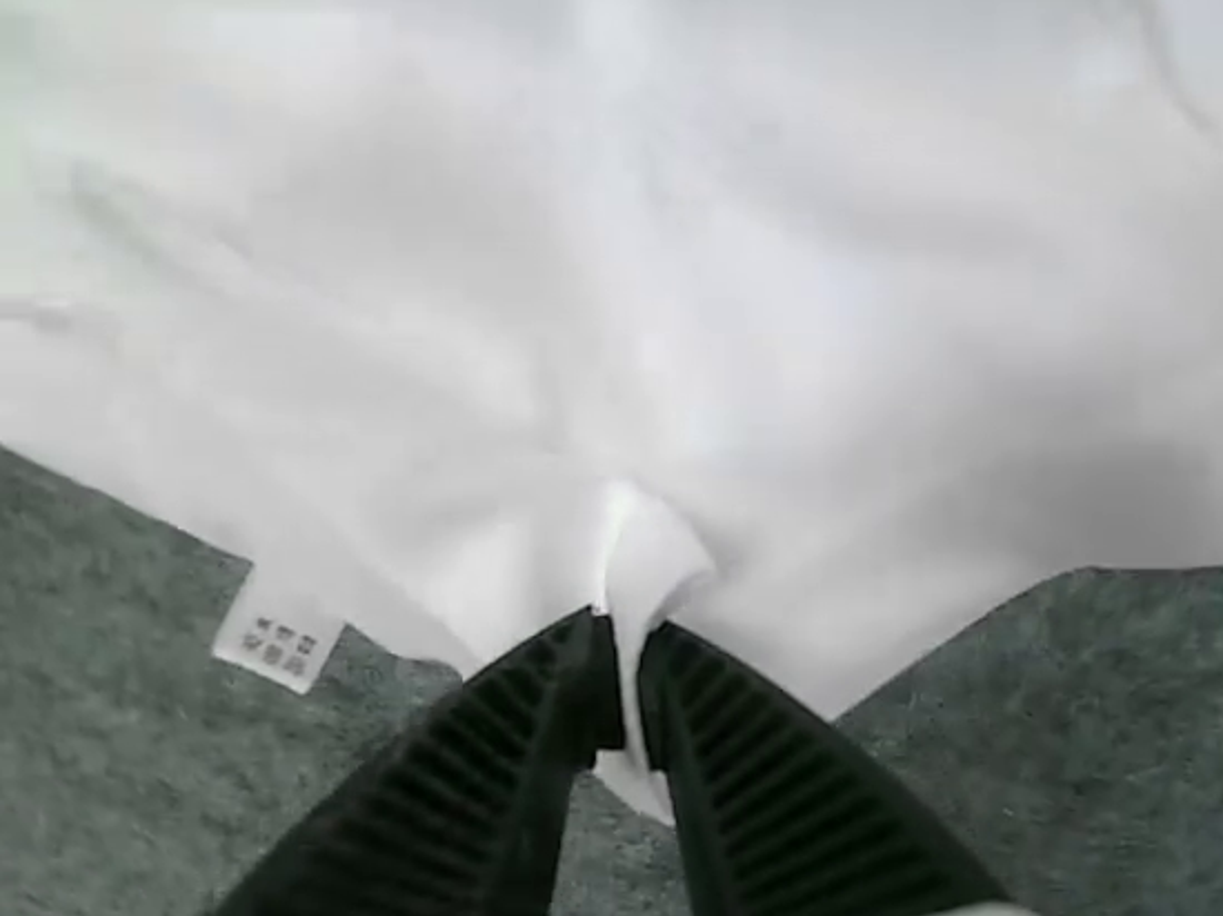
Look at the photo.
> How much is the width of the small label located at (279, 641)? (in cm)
about 2.0 cm
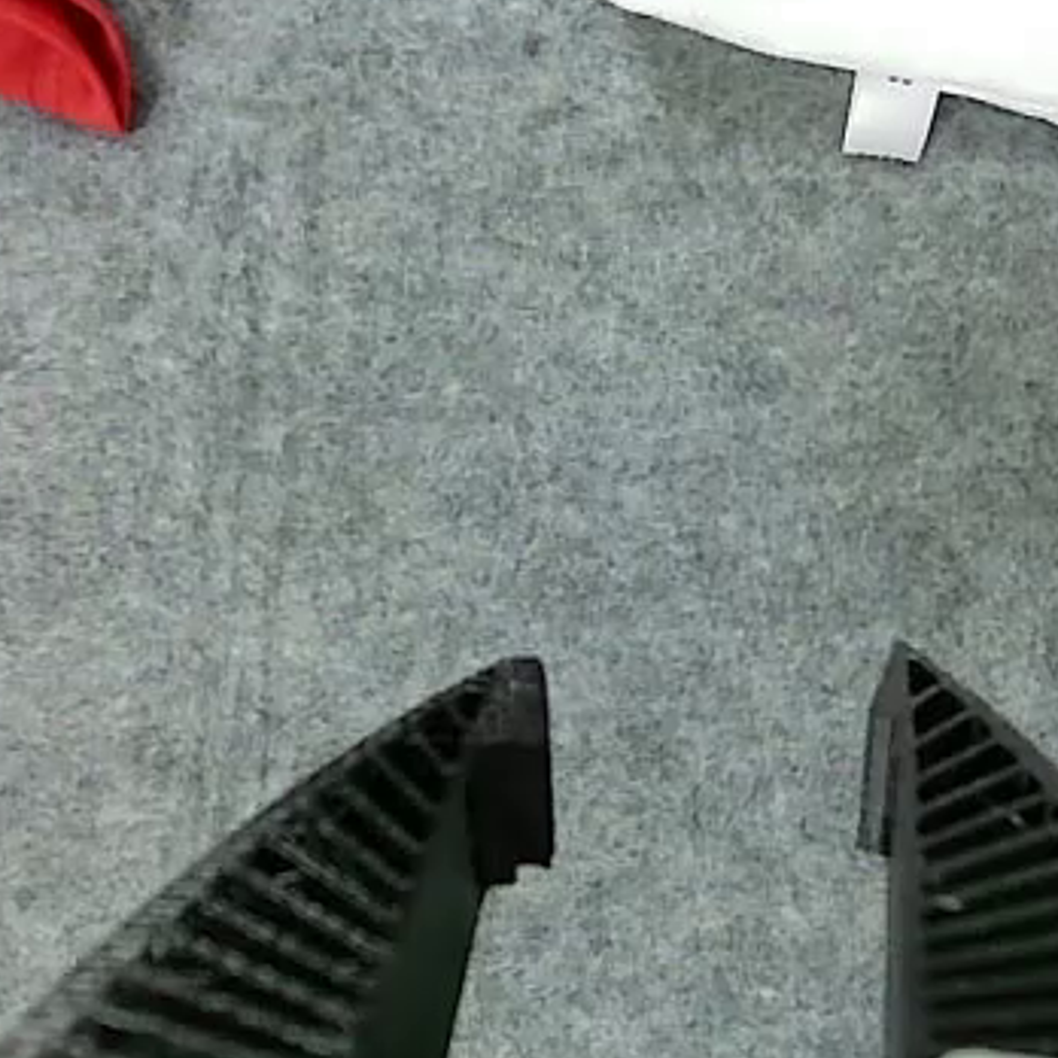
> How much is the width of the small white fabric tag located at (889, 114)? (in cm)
about 1.4 cm
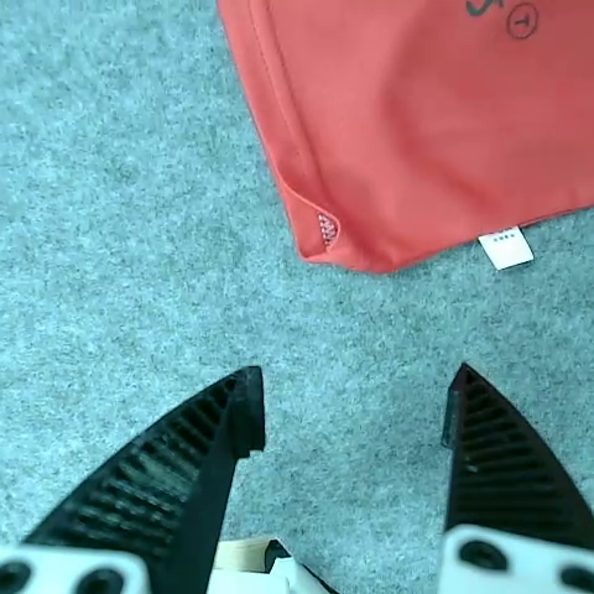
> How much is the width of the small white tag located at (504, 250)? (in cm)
about 1.6 cm
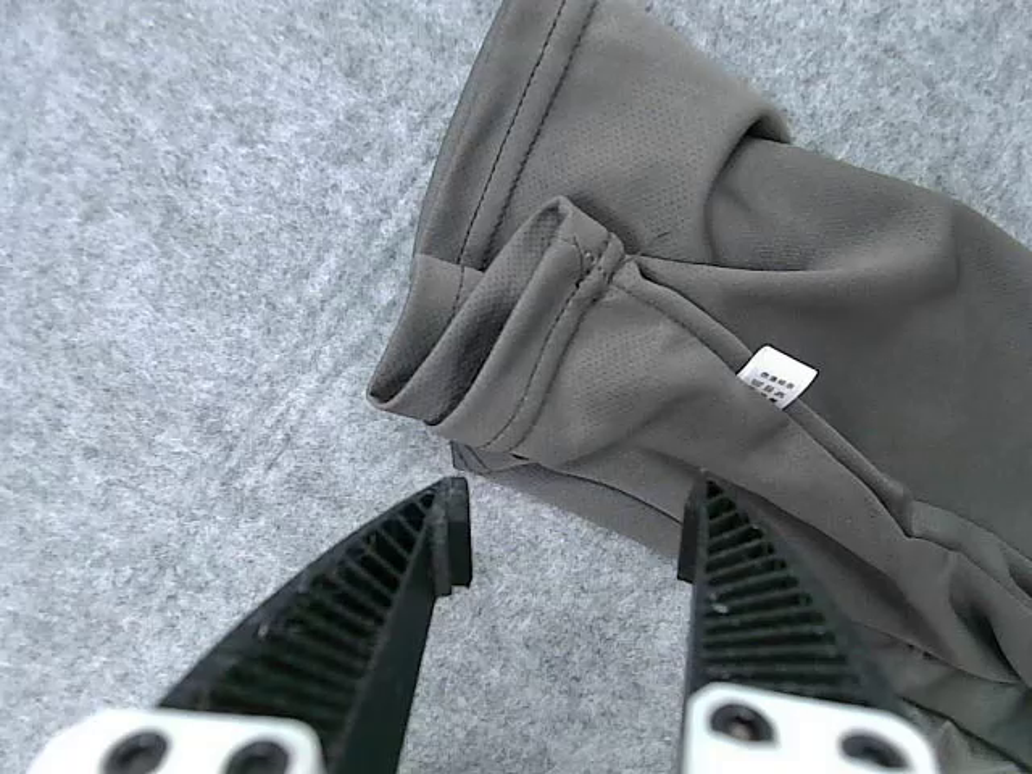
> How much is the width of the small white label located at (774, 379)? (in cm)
about 1.1 cm
